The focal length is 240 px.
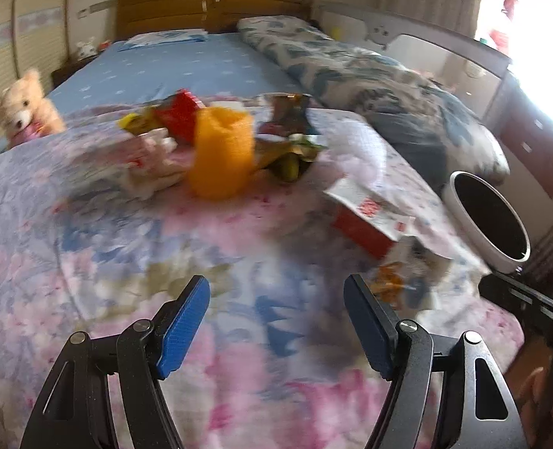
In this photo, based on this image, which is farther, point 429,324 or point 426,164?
point 426,164

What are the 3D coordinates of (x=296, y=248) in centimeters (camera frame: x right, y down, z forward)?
(1.7, 2.1, 20.5)

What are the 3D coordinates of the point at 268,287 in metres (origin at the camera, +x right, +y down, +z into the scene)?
(-0.006, 0.047, 0.177)

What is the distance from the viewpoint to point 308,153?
0.233 metres

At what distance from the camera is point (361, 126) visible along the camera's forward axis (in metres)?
0.249

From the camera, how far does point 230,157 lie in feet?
0.654

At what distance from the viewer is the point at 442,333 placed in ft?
0.527

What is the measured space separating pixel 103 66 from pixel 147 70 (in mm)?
451

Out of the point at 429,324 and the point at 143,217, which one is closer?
the point at 429,324

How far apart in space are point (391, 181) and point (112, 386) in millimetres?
364

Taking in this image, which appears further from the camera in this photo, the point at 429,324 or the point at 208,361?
the point at 429,324

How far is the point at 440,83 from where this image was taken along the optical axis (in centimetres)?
78.5

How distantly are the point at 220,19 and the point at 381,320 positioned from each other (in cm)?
231.5

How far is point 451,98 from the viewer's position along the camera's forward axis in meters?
0.548

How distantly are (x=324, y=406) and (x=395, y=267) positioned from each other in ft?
0.365

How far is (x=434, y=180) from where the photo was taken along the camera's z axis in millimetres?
419

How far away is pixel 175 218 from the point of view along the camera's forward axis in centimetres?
20.7

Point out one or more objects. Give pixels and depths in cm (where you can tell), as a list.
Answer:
- white-rimmed bin (486, 248)
- folded blue-patterned quilt (384, 88): 46.6 cm
- orange foam net (222, 154)
- wooden headboard (211, 6)
- teddy bear (19, 112)
